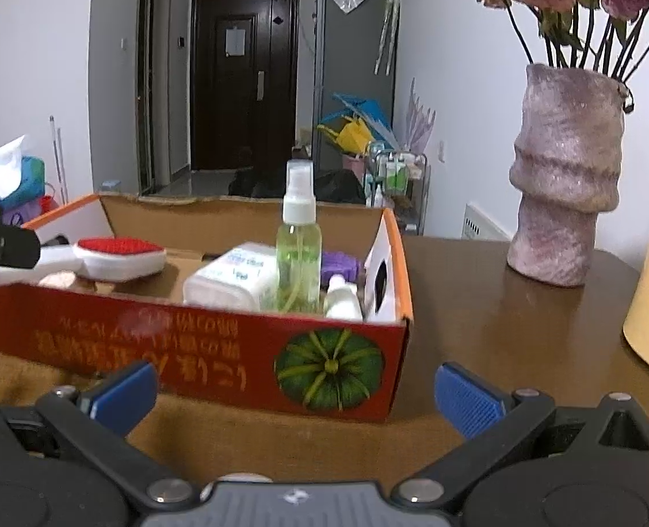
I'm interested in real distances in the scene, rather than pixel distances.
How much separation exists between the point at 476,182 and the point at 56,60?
2.56 metres

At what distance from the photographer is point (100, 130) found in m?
2.51

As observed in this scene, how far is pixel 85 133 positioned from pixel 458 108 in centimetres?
220.4

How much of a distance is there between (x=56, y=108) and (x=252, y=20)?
8.457 ft

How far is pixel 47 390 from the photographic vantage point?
232 millimetres

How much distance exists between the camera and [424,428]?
237 mm

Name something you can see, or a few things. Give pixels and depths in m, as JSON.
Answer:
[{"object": "small white bottle", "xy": [343, 298], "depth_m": 0.323}, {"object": "green spray bottle", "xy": [298, 246], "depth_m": 0.291}, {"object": "white wipes tub", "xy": [233, 283], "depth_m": 0.302}]

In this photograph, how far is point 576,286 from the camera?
0.44 metres

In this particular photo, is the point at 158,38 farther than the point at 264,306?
Yes

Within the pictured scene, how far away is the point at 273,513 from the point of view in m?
0.05

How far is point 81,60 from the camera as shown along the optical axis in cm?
215.4

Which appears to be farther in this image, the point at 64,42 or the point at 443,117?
the point at 64,42

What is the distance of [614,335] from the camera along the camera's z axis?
340 mm

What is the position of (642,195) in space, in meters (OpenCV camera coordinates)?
(0.532, -0.112, 0.562)

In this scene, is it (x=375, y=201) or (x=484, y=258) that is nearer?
(x=484, y=258)

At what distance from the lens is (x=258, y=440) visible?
0.22 m

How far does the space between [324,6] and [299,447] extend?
2.96 metres

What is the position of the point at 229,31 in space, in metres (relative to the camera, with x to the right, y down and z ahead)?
(-0.985, -2.501, 4.045)
